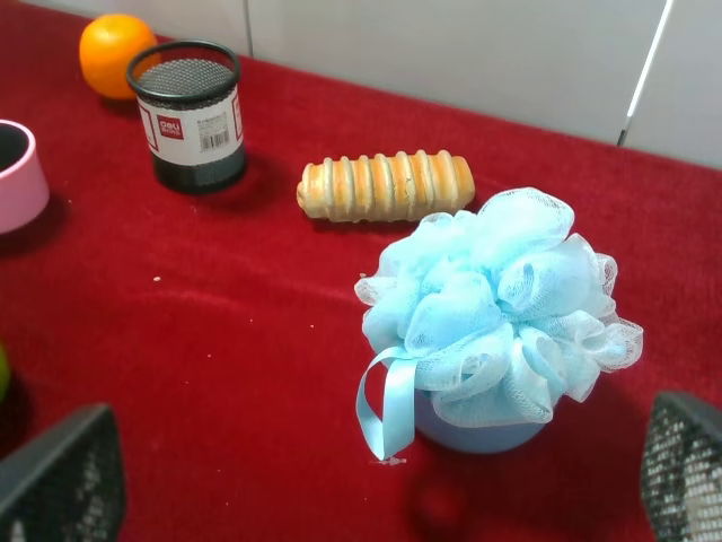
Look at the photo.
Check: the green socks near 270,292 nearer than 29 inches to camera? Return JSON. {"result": null}
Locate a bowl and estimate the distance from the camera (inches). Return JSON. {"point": [480, 431], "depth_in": 14.9}
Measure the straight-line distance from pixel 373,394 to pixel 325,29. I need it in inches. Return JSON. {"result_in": 16.5}
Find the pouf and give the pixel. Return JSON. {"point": [496, 305]}
